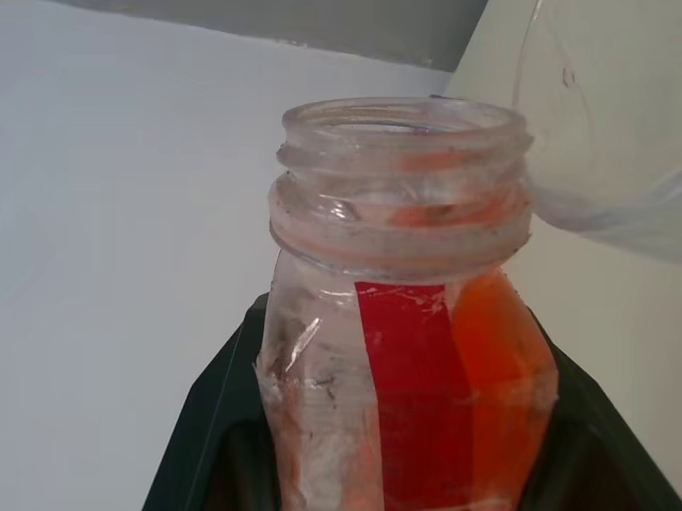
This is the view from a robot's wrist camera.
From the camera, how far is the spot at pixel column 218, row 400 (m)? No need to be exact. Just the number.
0.06
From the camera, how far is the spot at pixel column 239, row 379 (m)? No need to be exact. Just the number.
0.07
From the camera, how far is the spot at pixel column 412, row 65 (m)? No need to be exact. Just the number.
0.82
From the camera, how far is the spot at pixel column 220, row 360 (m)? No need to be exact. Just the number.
0.07
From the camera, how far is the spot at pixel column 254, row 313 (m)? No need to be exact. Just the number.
0.07
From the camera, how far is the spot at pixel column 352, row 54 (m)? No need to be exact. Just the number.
0.81
